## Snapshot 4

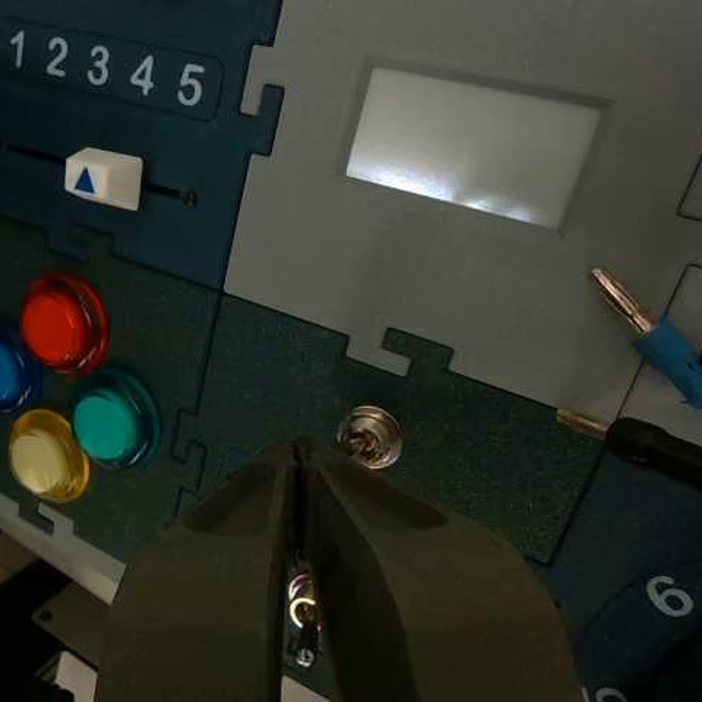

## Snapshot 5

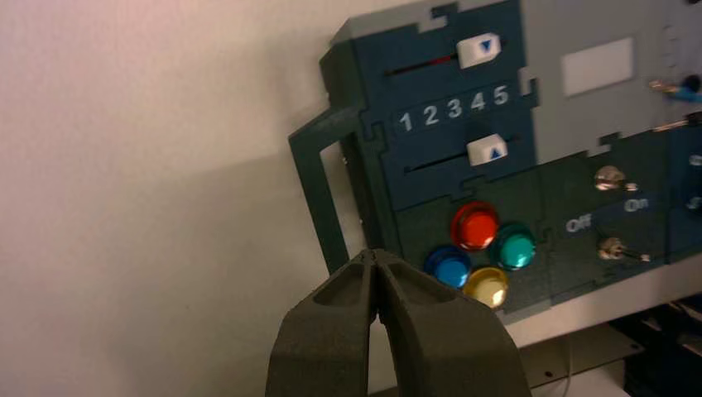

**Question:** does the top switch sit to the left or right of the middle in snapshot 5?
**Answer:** right

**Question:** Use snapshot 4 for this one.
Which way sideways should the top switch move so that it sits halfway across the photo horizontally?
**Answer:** right

